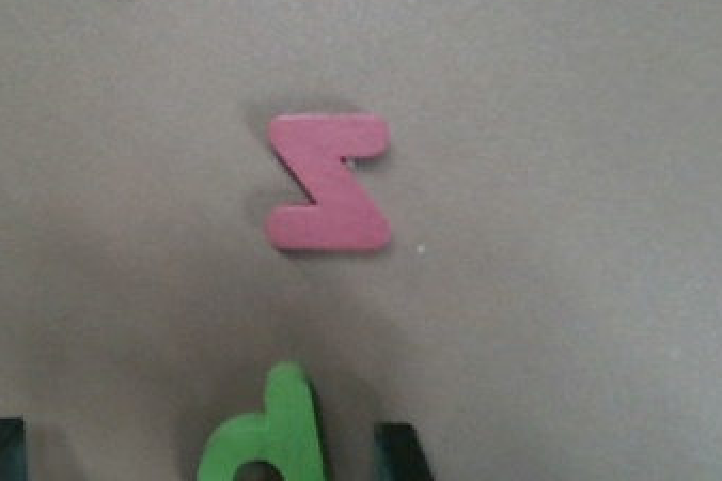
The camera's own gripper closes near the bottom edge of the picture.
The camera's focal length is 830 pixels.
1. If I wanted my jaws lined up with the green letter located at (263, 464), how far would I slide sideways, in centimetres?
1.2 to the right
